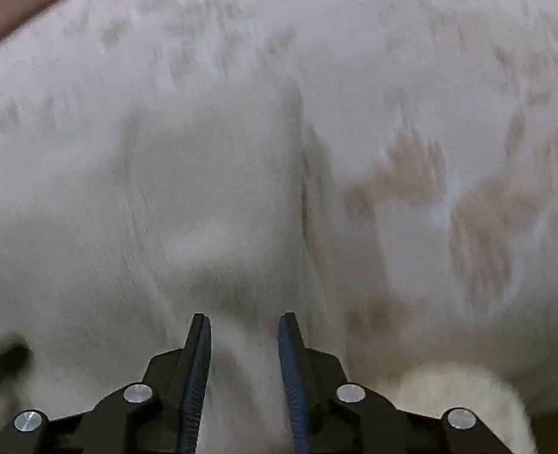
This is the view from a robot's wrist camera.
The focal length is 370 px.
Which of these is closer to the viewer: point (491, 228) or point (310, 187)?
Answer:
point (491, 228)
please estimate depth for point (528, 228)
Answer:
17.4 cm
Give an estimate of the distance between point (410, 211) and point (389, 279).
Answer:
4.2 cm
